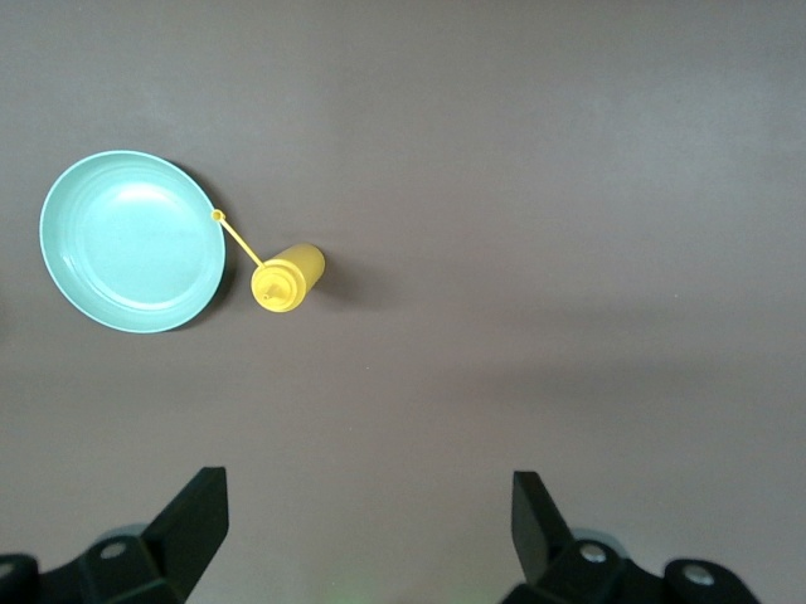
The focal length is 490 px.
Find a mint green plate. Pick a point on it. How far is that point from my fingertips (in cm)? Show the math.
Where the fingertips would meet: pixel (374, 481), depth ≈ 16.4 cm
Mint green plate: pixel (130, 238), depth ≈ 54.6 cm
Ahead = object depth - fingertip depth = 54.6 - 16.4 = 38.2 cm
Right of the fingertips ≈ -30.0 cm
Down from the fingertips ≈ -13.4 cm
Straight-line distance = sqrt(ahead^2 + right^2 + down^2) = sqrt(38.2^2 + (-30.0)^2 + (-13.4)^2) = 50.4 cm
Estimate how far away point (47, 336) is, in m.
0.574
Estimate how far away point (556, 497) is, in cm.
63.8
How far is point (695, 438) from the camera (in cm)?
62.3
